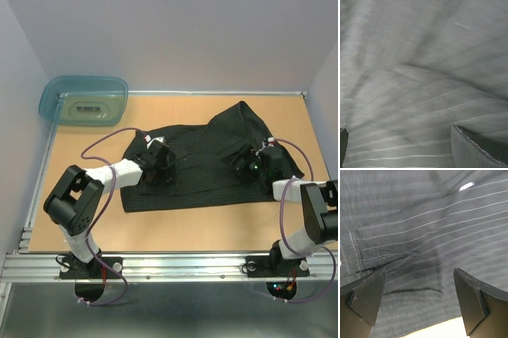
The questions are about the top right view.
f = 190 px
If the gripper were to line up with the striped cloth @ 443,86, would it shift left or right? right
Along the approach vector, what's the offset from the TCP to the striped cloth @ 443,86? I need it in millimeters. 41
